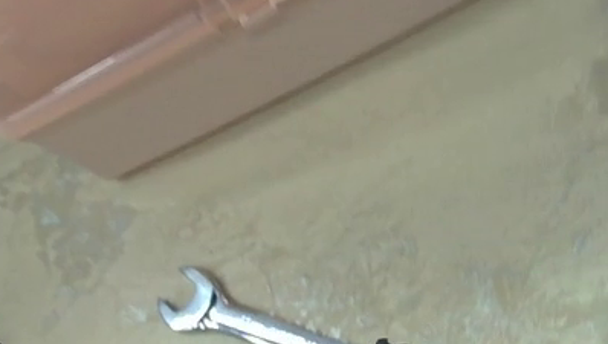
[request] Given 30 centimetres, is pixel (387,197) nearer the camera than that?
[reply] No
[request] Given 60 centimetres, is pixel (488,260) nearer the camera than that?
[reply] Yes
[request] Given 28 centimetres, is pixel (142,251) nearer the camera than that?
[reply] No
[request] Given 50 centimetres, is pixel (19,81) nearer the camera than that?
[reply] Yes
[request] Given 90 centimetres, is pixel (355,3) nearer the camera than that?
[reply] Yes
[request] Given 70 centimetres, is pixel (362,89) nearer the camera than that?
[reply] Yes
